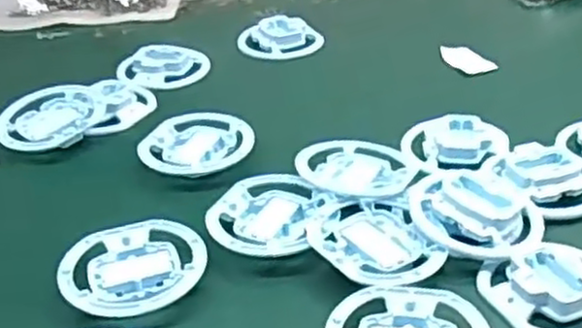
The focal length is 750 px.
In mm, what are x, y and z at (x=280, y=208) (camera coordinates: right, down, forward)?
(-8, 37, 637)

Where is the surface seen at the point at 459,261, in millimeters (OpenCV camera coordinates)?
(131, 76, 579)

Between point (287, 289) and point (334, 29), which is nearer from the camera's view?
point (287, 289)

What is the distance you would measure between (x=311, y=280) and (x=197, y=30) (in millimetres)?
556

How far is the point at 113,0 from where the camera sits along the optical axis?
1112mm

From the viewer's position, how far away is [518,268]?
0.55 metres

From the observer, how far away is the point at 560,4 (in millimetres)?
1081

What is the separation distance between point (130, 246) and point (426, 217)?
0.24m

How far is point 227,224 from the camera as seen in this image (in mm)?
614

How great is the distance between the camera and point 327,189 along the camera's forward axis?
0.64 meters

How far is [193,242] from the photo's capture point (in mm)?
593

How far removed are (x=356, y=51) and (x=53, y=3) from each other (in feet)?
1.53

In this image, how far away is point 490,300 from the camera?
0.54m

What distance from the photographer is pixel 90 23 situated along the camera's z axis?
3.536ft

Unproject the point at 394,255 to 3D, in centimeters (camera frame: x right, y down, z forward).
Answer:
(8.0, 7.1, 57.5)

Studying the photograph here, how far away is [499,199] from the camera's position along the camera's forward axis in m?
0.60

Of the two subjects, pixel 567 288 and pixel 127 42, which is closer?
pixel 567 288

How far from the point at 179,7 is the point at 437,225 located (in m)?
0.66

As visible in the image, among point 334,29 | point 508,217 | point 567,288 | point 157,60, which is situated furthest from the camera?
point 334,29

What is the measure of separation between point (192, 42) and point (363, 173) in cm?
40.4

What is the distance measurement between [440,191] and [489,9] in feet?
1.85

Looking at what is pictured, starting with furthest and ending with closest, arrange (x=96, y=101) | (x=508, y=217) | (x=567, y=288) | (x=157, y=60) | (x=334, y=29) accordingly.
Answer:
(x=334, y=29)
(x=157, y=60)
(x=96, y=101)
(x=508, y=217)
(x=567, y=288)
